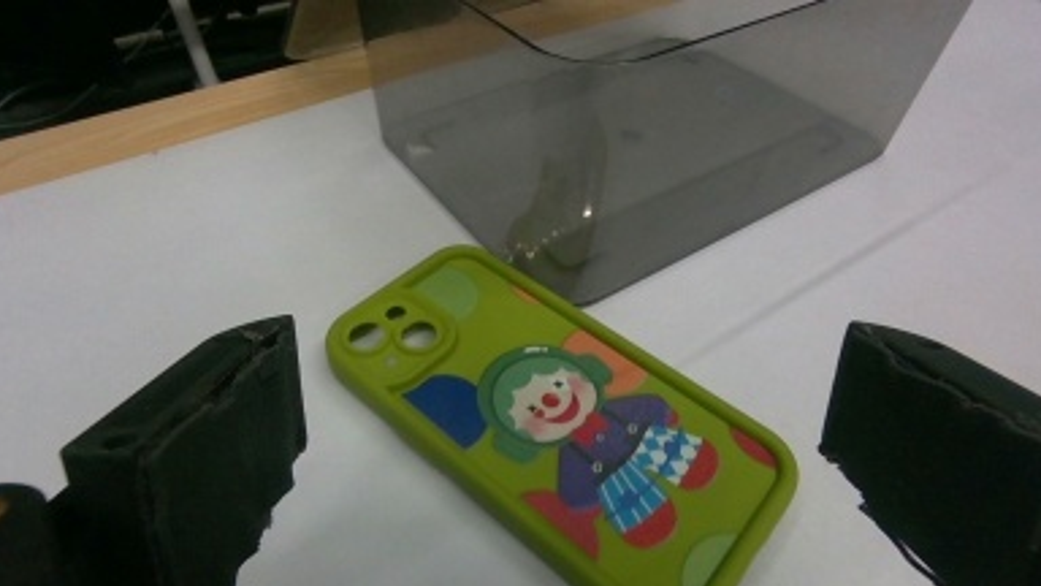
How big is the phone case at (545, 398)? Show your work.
Physical size ~ 14.7 cm
Edges: (406, 275), (741, 571)
Size in the image = sqrt((741 - 406)**2 + (571 - 275)**2) = 447 px
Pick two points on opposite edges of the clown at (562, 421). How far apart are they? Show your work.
Physical size ~ 7.3 cm
Edges: (497, 364), (673, 517)
Size in the image = sqrt((673 - 497)**2 + (517 - 364)**2) = 233 px
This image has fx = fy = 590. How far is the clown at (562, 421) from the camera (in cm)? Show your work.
Distance from the camera = focal length * physical size / size in the image = 590 * 7.3 / 233 = 18.5 cm
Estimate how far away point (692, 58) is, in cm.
17.0
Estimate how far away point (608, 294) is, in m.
0.233
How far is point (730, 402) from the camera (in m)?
0.203
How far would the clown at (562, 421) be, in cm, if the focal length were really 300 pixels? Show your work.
Distance from the camera = focal length * physical size / size in the image = 300 * 7.3 / 233 = 9.4 cm
